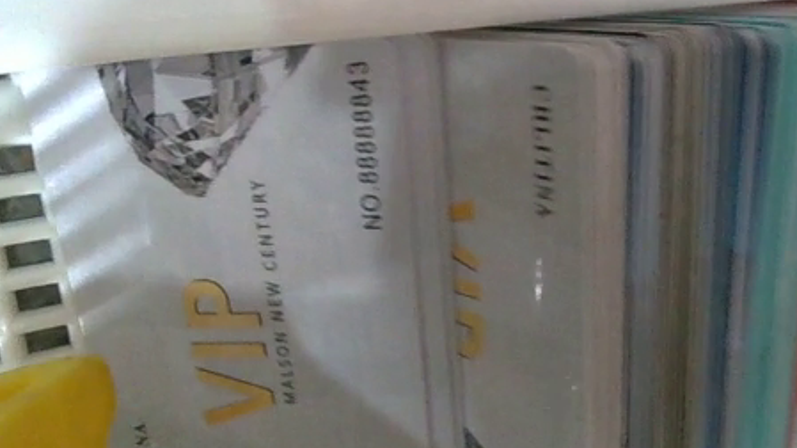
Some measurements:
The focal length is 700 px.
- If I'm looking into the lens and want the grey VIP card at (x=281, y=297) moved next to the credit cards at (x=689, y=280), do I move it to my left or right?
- Left
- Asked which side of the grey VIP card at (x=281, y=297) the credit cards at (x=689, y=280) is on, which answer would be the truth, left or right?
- Right
